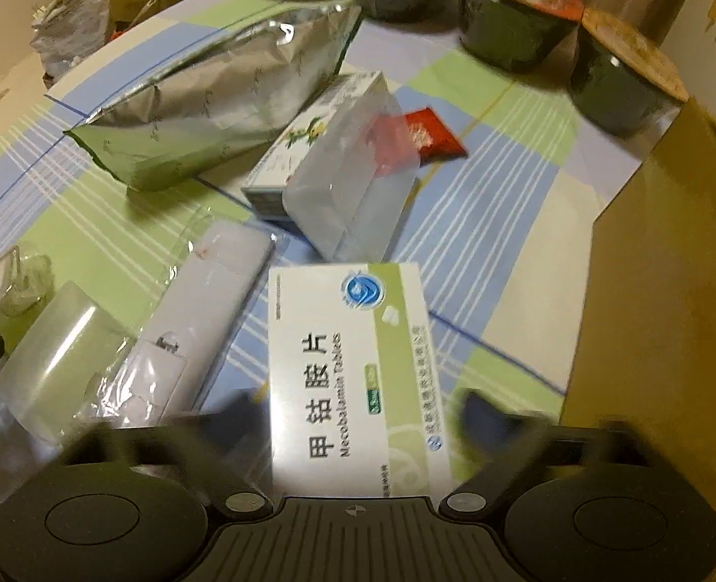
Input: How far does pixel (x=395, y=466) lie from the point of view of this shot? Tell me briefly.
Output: About 13.1 cm.
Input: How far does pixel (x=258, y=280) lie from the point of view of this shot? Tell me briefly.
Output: About 19.1 cm.
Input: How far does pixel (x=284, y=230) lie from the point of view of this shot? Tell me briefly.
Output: About 20.5 cm.
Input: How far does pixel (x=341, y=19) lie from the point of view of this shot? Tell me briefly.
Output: About 19.7 cm.
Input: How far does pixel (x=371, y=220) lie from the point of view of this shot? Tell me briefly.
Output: About 19.7 cm.
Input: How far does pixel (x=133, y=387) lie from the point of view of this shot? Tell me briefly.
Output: About 14.1 cm.
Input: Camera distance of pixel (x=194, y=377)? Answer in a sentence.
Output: It's about 15.5 cm away.
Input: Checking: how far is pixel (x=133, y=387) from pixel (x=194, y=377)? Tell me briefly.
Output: About 2.9 cm.
